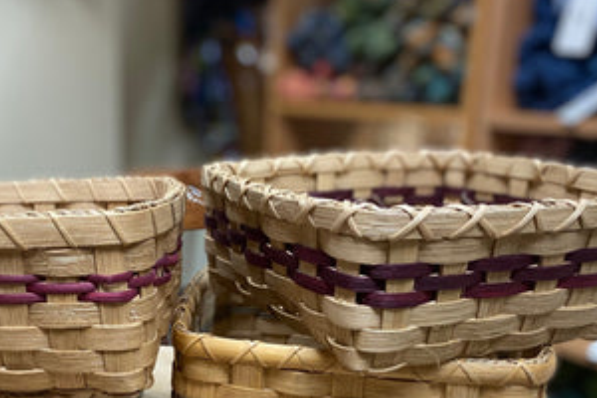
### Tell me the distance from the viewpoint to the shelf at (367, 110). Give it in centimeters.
Approx. 191 cm.

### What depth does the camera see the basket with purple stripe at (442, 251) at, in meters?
Approx. 0.71 m.

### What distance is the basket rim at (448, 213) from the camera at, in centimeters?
Approx. 70 cm.

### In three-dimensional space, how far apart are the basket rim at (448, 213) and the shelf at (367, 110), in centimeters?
Approx. 127 cm.

